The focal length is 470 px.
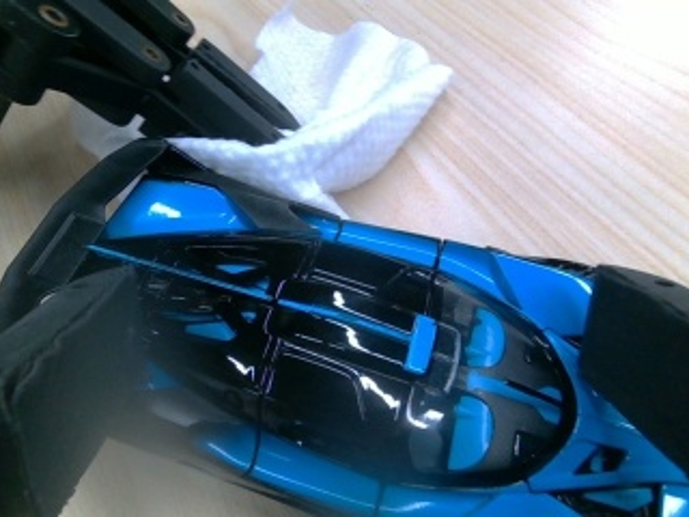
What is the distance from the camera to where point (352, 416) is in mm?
85

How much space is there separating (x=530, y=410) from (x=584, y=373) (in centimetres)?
1.4

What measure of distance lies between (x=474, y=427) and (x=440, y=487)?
13mm

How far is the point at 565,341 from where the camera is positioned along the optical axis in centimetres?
10.1

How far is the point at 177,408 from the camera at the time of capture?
89 mm

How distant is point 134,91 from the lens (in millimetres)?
107

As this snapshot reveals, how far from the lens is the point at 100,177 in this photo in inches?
4.33

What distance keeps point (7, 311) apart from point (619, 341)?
0.112 m

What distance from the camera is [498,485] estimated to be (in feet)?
0.280

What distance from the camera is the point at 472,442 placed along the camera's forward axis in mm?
88

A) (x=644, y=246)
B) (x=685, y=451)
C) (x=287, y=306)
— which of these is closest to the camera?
(x=685, y=451)

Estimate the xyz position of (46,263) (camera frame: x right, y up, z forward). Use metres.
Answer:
(-0.067, -0.001, 0.101)

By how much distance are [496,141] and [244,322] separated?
0.112 meters

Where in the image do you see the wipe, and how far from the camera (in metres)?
[358, 87], 0.166 metres

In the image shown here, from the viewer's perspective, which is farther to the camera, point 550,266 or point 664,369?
point 550,266

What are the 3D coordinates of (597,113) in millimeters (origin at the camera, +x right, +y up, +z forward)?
(88, 51, 167)

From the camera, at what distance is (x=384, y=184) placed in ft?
0.496

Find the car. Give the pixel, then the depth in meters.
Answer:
[293,248], 0.100 meters

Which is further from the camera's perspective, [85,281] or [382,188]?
[382,188]
